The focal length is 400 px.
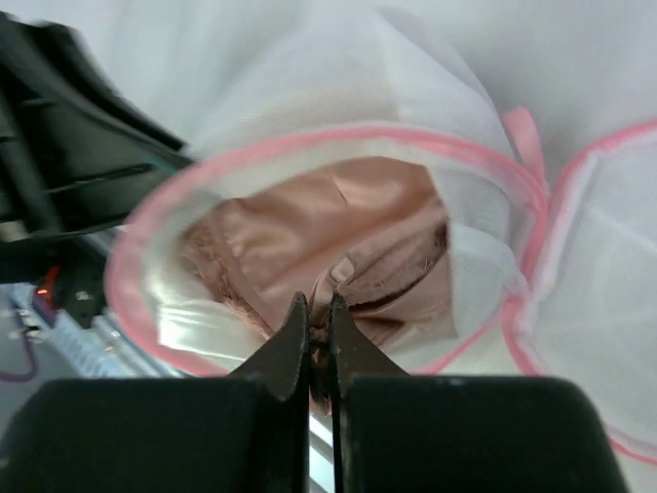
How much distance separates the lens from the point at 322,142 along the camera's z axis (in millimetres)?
148

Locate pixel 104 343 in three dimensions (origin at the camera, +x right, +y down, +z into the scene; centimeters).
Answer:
(-20.7, 9.0, 37.1)

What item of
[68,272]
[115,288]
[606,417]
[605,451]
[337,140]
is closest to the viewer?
[605,451]

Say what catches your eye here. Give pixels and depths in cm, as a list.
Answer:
- pale pink-beige bra [309, 221]: 18.1 cm

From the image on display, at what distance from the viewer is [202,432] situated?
3.1 cm

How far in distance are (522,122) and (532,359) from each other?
0.124 m

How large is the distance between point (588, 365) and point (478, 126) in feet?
0.449

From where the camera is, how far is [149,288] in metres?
0.172

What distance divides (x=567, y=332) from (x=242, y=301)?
6.53 inches

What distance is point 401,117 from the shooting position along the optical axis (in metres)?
0.159

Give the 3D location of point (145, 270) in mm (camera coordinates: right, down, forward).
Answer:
(-77, 10, 169)

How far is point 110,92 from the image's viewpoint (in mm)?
204

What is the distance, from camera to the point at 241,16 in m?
0.299

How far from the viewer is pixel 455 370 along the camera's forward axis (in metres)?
0.232

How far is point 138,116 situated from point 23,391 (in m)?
0.395

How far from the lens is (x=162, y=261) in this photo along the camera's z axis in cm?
17.0

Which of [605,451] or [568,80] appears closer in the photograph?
[605,451]
